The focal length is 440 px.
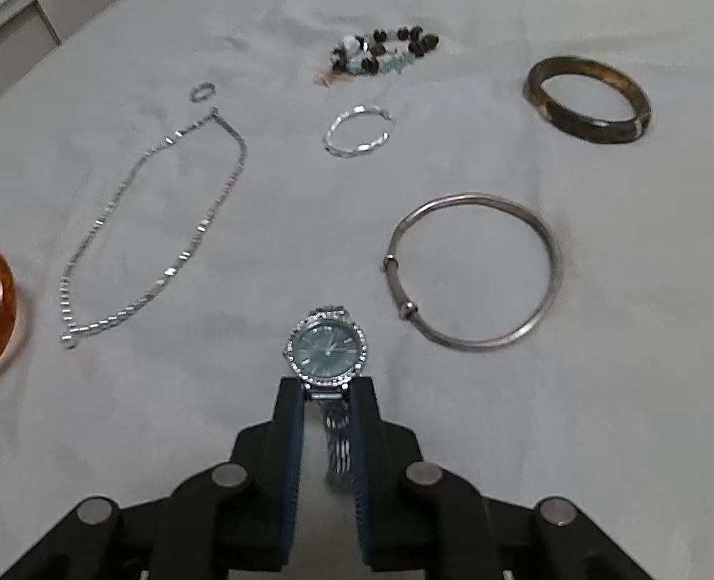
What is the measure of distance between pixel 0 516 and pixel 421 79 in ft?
1.07

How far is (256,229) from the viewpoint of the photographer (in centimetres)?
19.6

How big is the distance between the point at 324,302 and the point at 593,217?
0.12m

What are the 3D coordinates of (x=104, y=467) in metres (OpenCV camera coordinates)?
(-0.098, 0.071, 0.142)

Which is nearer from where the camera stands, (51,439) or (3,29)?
(51,439)

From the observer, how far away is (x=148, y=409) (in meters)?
0.15

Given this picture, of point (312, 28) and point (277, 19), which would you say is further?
point (277, 19)

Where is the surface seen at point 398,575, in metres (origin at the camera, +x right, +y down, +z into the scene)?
(0.014, 0.084, 0.110)

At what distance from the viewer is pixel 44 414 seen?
159 mm

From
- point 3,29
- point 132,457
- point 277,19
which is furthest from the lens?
point 3,29

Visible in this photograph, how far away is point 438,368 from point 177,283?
11.9cm

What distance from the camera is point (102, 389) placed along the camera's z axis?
16.2 cm

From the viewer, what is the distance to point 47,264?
0.704 ft

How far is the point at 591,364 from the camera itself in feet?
0.44

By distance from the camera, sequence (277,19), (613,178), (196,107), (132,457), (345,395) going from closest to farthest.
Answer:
(345,395), (132,457), (613,178), (196,107), (277,19)

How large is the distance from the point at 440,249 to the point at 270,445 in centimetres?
11.1

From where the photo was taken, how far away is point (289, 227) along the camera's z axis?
19.3cm

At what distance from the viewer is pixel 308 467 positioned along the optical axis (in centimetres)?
13.4

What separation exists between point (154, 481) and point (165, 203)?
14.7 centimetres

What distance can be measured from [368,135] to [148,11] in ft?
1.76

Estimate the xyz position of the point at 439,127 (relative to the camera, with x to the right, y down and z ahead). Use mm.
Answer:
(43, -83, 213)

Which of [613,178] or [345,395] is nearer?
[345,395]

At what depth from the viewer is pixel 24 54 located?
939mm
